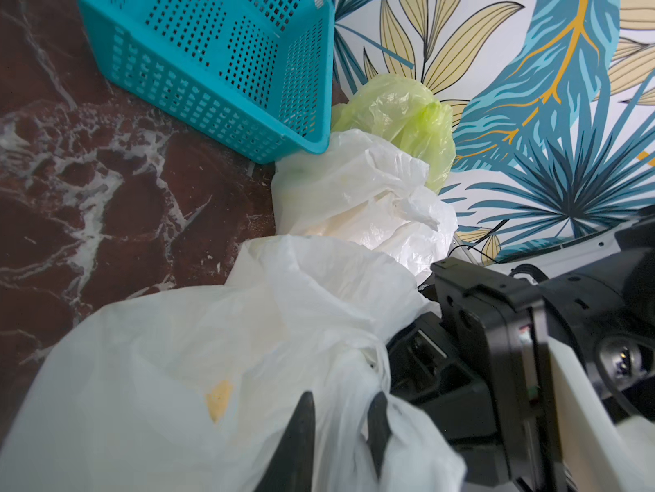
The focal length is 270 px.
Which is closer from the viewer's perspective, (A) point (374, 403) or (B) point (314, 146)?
(A) point (374, 403)

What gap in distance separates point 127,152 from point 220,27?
0.871 feet

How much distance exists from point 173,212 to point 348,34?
53.4cm

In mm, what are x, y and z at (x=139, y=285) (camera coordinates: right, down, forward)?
(-174, 34, 266)

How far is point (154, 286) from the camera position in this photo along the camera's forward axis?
0.27 m

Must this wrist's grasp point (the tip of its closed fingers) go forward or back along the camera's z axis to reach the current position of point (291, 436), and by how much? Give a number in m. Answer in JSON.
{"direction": "back", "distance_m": 0.021}

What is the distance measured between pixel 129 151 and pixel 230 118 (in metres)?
0.11

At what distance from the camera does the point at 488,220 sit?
74.3 centimetres

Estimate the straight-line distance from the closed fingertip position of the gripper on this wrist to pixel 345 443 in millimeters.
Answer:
13

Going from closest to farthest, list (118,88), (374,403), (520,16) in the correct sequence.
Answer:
(374,403), (118,88), (520,16)

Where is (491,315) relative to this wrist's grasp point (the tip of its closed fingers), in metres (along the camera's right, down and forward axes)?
(0.057, -0.026, 0.005)

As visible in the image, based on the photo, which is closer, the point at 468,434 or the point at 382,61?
the point at 468,434

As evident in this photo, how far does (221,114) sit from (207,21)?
21.7cm

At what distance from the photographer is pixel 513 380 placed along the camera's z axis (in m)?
0.10

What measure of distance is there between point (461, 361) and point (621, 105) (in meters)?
0.69

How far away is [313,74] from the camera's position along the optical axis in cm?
41.4

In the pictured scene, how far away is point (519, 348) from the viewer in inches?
4.00

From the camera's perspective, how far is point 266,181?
40.2 cm

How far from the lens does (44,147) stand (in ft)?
0.83

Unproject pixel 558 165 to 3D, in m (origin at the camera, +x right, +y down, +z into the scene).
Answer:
(0.523, -0.170, 0.591)

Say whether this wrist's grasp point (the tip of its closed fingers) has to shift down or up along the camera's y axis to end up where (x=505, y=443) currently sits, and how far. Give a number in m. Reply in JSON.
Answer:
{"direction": "down", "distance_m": 0.024}

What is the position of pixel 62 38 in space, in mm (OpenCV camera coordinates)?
(-262, -193, 288)

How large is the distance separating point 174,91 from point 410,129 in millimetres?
346

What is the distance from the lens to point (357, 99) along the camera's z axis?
0.44 m

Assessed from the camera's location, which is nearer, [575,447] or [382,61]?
[575,447]

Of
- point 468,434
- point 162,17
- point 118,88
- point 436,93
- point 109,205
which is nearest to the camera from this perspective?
point 468,434

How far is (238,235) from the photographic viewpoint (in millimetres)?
348
